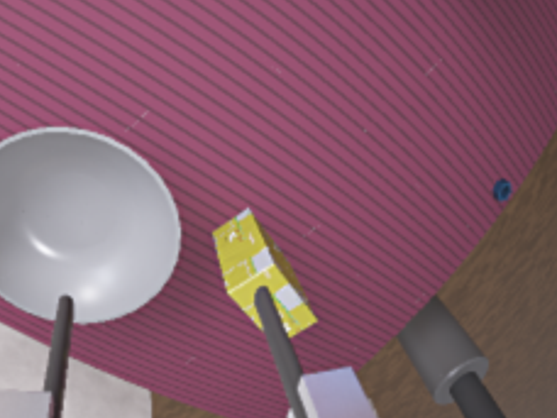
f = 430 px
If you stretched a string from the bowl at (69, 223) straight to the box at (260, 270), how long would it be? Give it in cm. I'd say 15.1 cm.
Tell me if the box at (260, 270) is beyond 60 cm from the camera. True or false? False.
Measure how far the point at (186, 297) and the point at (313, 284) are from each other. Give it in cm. About 11.6 cm apart.
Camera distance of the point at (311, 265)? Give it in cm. Roughly 38.6 cm.
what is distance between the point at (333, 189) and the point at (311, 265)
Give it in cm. Close to 7.3 cm.
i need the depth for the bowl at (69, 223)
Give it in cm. About 30.2 cm from the camera.
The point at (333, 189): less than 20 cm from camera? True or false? False.
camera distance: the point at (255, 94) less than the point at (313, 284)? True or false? True.
